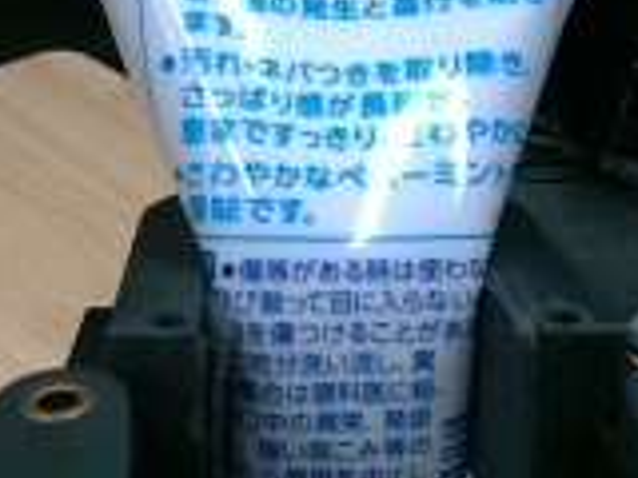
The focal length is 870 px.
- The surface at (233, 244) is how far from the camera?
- 8.0cm
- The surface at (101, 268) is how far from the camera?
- 42.1cm
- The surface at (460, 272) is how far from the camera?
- 8.2cm
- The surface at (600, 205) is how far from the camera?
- 183.0cm
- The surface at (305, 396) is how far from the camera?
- 8.2cm
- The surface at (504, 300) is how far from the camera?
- 8.0cm
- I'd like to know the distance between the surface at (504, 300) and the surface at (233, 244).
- 2.5cm
